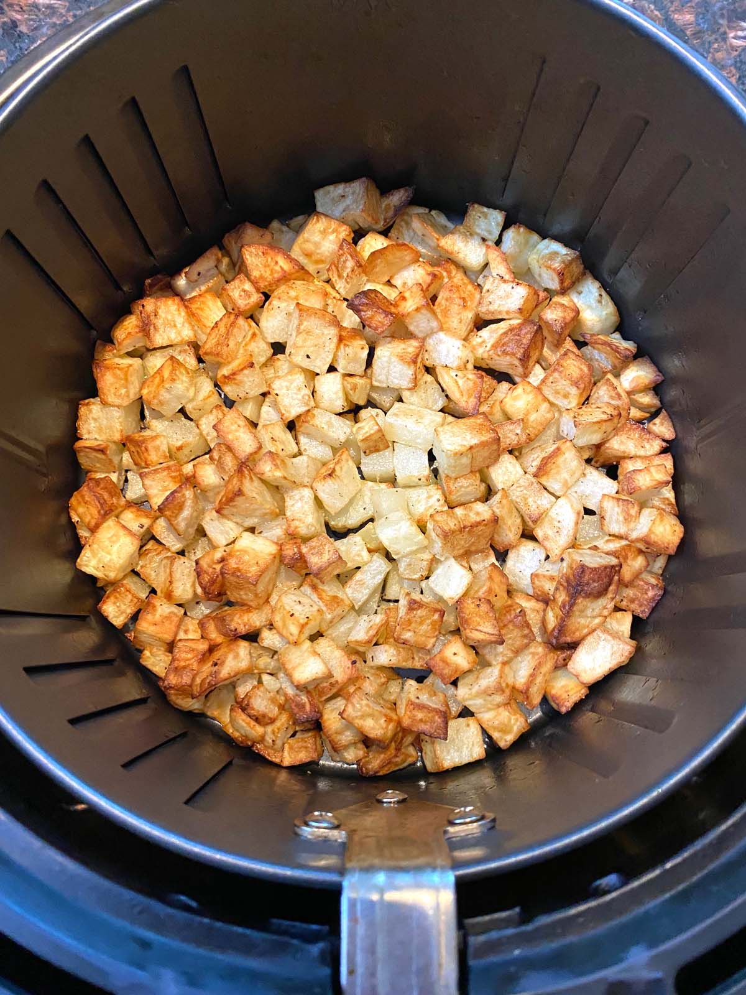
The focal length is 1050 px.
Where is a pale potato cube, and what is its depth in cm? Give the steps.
Position in the image: (454, 746)
Endpoints: (424, 762), (480, 731)
Apparent size = √((480 - 424)² + (762 - 731)²) = 64 px
Real size ≈ 1.9 cm
Distance = focal length · real size / apparent size = 1050 · 1.9 / 64 = 31.2 cm
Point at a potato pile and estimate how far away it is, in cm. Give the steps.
Position in the image: (378, 482)
Endpoints: (84, 482), (671, 487)
Apparent size = √((671 - 84)² + (487 - 482)²) = 587 px
Real size ≈ 18.4 cm
Distance = focal length · real size / apparent size = 1050 · 18.4 / 587 = 32.9 cm
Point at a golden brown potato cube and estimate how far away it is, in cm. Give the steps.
Position in the image: (581, 596)
Endpoints: (557, 646), (601, 553)
Apparent size = √((601 - 557)² + (646 - 553)²) = 103 px
Real size ≈ 3.0 cm
Distance = focal length · real size / apparent size = 1050 · 3.0 / 103 = 30.6 cm
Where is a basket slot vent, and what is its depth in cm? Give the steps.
Position in the image: (186, 152)
Endpoints: (164, 79), (212, 235)
Apparent size = √((212 - 164)² + (235 - 79)²) = 163 px
Real size ≈ 5.0 cm
Distance = focal length · real size / apparent size = 1050 · 5.0 / 163 = 32.2 cm
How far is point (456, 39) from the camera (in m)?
0.311
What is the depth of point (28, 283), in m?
0.306
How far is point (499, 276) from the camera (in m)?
0.344
